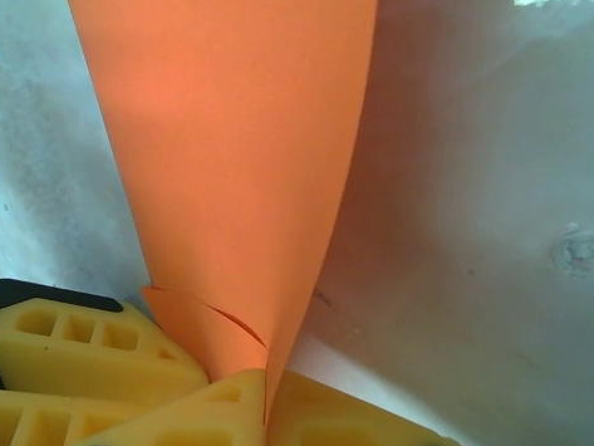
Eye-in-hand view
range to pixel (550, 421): 0.076 m
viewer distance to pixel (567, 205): 0.064 m
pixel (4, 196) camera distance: 0.211 m
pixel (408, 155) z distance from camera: 0.075 m
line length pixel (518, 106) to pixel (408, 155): 0.017 m
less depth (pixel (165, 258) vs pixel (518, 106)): Pixel (518, 106)
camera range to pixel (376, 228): 0.084 m
